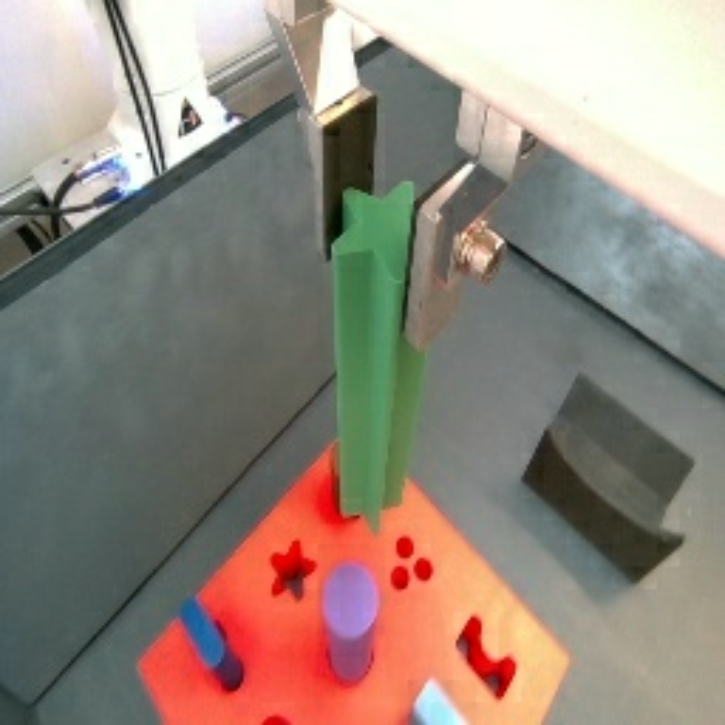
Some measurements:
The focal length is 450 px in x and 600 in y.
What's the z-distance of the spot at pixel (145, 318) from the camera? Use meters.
0.401 metres
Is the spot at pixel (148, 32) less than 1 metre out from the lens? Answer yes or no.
yes
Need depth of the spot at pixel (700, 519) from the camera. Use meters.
0.434 metres
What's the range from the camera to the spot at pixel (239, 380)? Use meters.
0.448 metres
